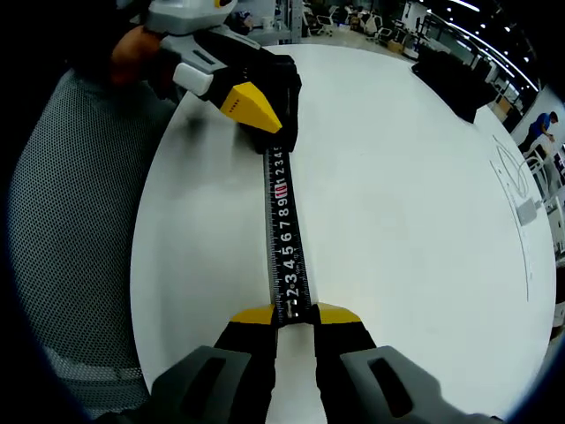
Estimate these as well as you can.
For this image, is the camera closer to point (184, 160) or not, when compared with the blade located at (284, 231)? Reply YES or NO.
NO.

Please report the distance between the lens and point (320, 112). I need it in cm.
20.9 cm.

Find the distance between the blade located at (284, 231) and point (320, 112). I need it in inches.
6.5 in.

